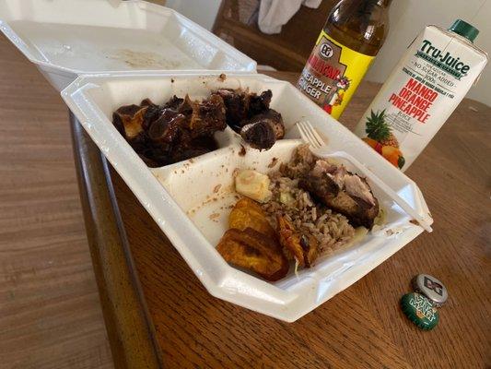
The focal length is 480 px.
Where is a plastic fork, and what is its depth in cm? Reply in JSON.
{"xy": [368, 173], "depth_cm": 38.1}
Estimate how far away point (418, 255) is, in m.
0.385
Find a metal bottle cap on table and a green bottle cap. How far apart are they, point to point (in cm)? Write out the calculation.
Metal bottle cap on table: pixel (430, 289), depth ≈ 35.2 cm
Green bottle cap: pixel (419, 311), depth ≈ 32.7 cm
Offset across the image ≈ 1.9 cm
Depth offset = 35.2 − 32.7 = 2.5 cm
Total distance = √(offset across the image² + depth offset²) = √(1.9² + 2.5²) = 3.1 cm
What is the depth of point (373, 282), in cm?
34.5
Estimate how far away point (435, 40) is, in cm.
39.7
